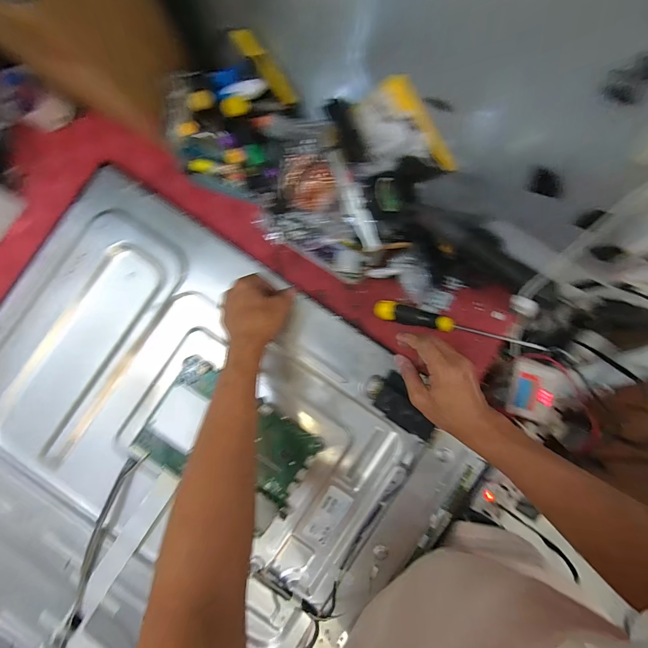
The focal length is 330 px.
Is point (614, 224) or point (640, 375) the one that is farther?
point (640, 375)

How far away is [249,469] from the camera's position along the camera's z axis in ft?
1.028

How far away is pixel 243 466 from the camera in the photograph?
0.307m

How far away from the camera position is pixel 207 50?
394mm

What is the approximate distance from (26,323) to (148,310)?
0.576 ft

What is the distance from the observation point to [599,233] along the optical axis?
294 millimetres

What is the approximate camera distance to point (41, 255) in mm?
467

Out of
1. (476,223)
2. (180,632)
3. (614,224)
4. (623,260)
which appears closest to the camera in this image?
(180,632)

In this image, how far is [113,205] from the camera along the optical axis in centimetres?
47.6

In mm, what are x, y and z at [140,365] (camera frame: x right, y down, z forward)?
(-261, 59, 465)

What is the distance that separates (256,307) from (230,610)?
0.279 m

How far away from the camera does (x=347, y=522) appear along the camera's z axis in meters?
0.451

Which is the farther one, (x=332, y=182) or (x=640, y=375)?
(x=640, y=375)

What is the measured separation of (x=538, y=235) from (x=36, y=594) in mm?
787

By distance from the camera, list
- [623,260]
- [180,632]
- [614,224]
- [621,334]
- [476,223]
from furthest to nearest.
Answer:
1. [621,334]
2. [476,223]
3. [623,260]
4. [614,224]
5. [180,632]

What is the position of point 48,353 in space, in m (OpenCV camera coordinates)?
(-0.396, 0.042, 0.471)

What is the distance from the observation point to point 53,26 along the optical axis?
0.932 feet

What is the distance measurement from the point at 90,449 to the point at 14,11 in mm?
482

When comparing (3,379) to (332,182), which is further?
(3,379)

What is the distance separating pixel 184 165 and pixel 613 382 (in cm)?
70.2

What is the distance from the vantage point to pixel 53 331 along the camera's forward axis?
1.551 ft

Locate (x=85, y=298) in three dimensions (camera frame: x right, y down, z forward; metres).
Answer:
(-0.345, -0.037, 0.475)

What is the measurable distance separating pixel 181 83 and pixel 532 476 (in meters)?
0.558
